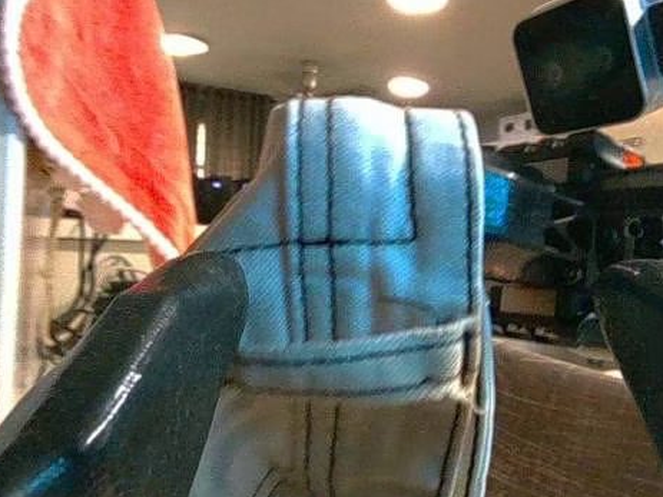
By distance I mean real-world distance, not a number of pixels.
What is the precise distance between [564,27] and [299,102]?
10.8 cm

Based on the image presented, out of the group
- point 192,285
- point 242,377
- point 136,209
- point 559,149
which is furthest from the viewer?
point 136,209

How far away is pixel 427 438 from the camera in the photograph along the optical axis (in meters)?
0.106

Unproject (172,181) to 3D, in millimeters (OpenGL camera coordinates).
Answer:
(-127, 54, -480)

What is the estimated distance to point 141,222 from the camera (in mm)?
472

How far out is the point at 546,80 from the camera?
181 mm

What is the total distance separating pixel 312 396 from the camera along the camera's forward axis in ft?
0.344

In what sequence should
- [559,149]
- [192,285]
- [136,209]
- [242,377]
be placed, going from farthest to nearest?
[136,209]
[559,149]
[242,377]
[192,285]

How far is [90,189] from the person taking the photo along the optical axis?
444 millimetres

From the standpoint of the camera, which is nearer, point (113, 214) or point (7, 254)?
point (7, 254)

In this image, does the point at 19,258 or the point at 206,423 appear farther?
the point at 19,258

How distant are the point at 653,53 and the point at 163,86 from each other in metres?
0.392

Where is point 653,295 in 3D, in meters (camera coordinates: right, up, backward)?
(0.048, -0.007, -0.083)

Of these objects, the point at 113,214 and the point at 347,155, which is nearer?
the point at 347,155

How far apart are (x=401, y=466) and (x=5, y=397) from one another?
35.3 cm

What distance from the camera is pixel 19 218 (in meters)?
0.386

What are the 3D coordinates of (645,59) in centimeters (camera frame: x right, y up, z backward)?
(9.2, 5.5, -16.2)

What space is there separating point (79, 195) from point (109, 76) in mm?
103

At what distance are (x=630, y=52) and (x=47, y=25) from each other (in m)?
0.379

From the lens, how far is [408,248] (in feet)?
0.349

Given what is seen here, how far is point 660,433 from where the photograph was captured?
8.4 centimetres

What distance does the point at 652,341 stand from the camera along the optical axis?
0.085 metres

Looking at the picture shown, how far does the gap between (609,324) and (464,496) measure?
0.137 ft
